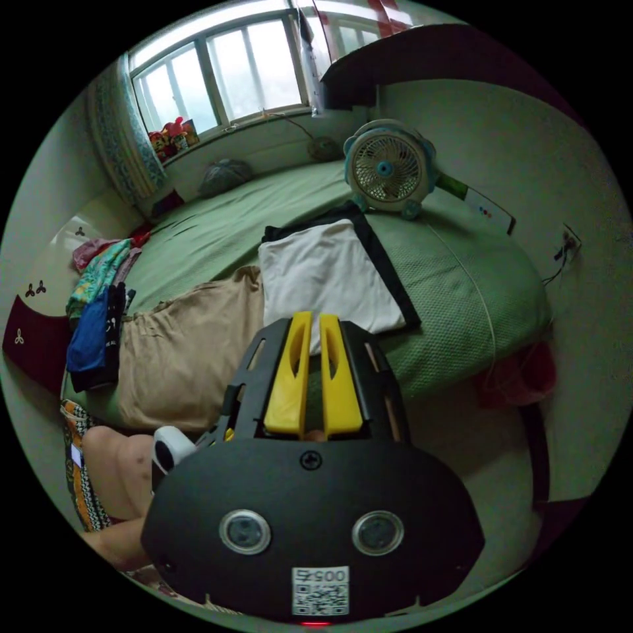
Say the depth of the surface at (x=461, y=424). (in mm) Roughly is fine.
About 645 mm.

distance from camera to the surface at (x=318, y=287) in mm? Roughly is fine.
Depth: 393 mm.

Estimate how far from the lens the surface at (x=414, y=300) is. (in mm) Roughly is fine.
Looks like 388 mm.

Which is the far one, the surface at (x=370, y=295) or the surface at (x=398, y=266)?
Probably the surface at (x=398, y=266).

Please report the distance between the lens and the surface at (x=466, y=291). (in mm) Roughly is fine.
I'd say 370 mm.

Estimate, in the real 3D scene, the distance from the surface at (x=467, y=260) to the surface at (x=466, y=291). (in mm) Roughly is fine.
~128 mm

